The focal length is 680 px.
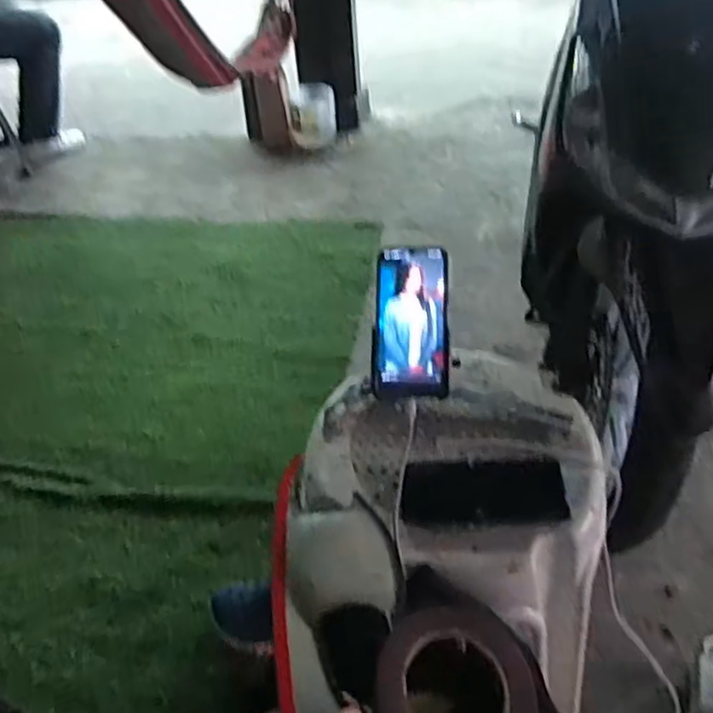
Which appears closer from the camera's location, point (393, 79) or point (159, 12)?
point (159, 12)

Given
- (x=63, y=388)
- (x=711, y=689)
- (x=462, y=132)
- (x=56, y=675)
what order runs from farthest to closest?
(x=462, y=132) > (x=63, y=388) > (x=56, y=675) > (x=711, y=689)

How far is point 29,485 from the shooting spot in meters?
1.325

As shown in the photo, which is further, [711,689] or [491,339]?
[491,339]

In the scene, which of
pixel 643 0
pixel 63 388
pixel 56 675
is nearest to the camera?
pixel 643 0

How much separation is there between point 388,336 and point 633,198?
349mm

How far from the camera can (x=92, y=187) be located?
7.429ft

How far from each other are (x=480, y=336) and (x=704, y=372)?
810 millimetres

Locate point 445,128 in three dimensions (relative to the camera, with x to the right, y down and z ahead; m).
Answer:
(0.320, -0.832, 2.437)

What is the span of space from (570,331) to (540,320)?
0.495ft

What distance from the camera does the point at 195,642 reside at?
1064mm

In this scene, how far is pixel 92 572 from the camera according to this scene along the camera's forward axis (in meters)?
1.178

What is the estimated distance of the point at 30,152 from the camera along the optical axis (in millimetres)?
2362

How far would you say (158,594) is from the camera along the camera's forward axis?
3.743ft

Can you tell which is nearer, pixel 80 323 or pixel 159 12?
pixel 159 12

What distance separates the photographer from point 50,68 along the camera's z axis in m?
2.317

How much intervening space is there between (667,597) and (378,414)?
1.993ft

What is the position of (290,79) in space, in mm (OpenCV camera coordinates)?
(-228, -944, 2247)

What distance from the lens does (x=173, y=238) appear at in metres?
1.922

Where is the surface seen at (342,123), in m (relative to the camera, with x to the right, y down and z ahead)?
(-0.050, -0.815, 2.326)

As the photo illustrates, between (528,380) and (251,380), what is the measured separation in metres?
0.794

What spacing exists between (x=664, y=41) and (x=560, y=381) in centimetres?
49.4

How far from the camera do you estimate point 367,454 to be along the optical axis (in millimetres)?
756
